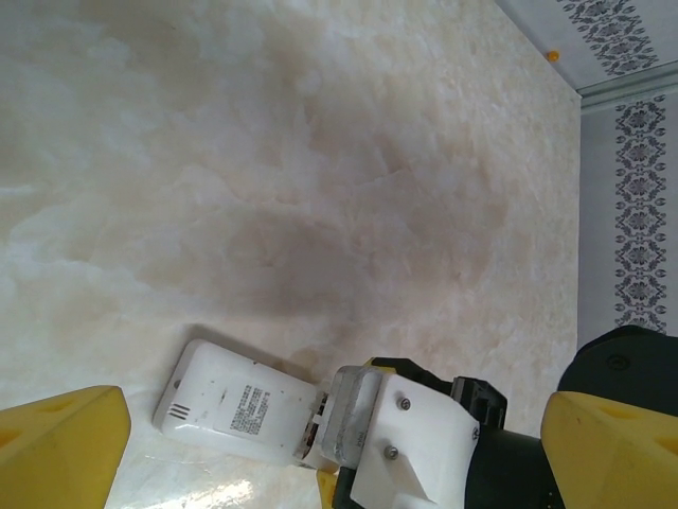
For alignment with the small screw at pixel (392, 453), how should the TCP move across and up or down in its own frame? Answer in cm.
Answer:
It's 2.3 cm right and 7.3 cm down.
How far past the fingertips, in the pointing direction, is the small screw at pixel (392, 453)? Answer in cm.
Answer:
About 4.7 cm.
